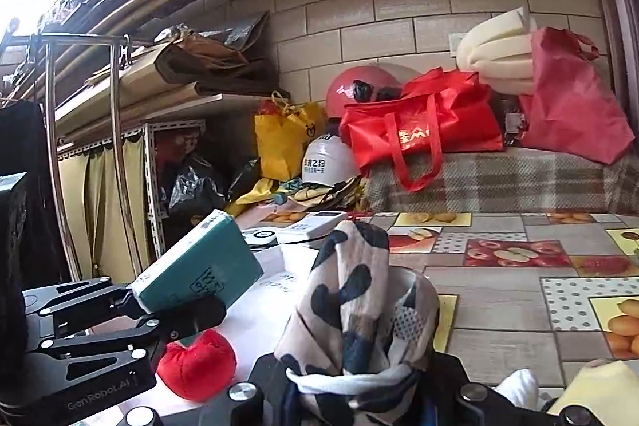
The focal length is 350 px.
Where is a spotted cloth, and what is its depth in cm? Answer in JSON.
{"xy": [354, 346], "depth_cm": 8.2}
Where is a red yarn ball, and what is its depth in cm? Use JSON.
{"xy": [197, 371], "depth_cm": 22.6}
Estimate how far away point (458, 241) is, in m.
0.58
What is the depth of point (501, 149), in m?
0.82
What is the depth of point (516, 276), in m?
0.42
